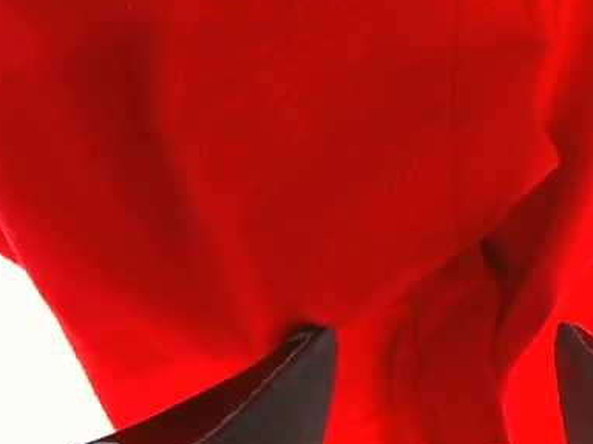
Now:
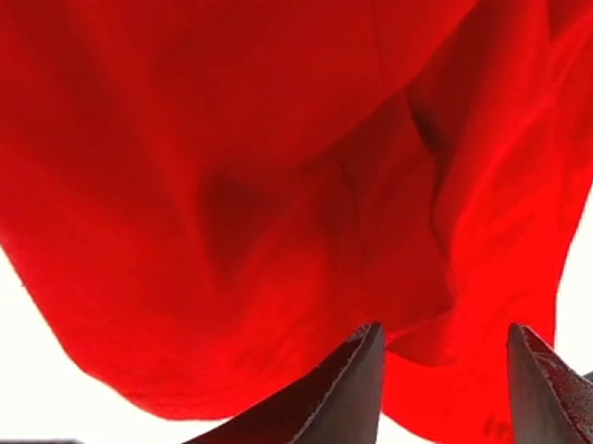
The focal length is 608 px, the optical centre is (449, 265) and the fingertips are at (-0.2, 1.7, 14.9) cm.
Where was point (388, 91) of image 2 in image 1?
[462, 245]
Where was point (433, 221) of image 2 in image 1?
[493, 350]
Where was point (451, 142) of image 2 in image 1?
[518, 272]
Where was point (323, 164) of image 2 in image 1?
[395, 304]
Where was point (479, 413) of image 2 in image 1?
out of view
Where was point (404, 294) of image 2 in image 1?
[460, 415]
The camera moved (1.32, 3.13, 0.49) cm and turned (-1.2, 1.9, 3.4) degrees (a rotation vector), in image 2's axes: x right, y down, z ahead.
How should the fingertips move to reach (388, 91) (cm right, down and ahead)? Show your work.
In image 1: (462, 245)
Lens distortion: small
Without the rotation = (462, 245) rotated by (1.2, -1.9, -3.4) degrees = (440, 232)
Parallax in y = 232 - 91 = 141 px
Pixels from centre = 232 - 265 = -33 px
Depth = (focal length * move down - pixels from centre * move ahead) / parallax = (608 * 3.13 - (-33) * 0.49) / 141 = (1903.04 - (-16.17)) / 141 = 1919.21 / 141 = 13.6 cm
Right of the camera = (x - centre x) * depth / focal length = (388 - 449) * 13.6 / 608 = -1.4 cm
Down from the camera = (y - centre y) * depth / focal length = (91 - 265) * 13.6 / 608 = -3.9 cm
From the fingertips = (right, down, depth) - fingertips = (-1.4, -3.9, 13.6) - (-0.2, 1.7, 14.9) = (-1.2, -5.6, -1.3) cm
Would the fingertips close on that exact spot? no
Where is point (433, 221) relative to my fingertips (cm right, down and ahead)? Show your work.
In image 1: (493, 350)
Lens distortion: small
Without the rotation = (493, 350) rotated by (1.2, -1.9, -3.4) degrees = (477, 335)
Parallax in y = 335 - 221 = 114 px
Pixels from centre = 335 - 265 = 70 px
Depth = (focal length * move down - pixels from centre * move ahead) / parallax = (608 * 3.13 - 70 * 0.49) / 114 = (1903.04 - 34.3) / 114 = 1868.74 / 114 = 16.4 cm
Right of the camera = (x - centre x) * depth / focal length = (433 - 449) * 16.4 / 608 = -0.4 cm
Down from the camera = (y - centre y) * depth / focal length = (221 - 265) * 16.4 / 608 = -1.2 cm
From the fingertips = (right, down, depth) - fingertips = (-0.4, -1.2, 16.4) - (-0.2, 1.7, 14.9) = (-0.2, -2.9, 1.5) cm
Would the fingertips close on that exact spot? no
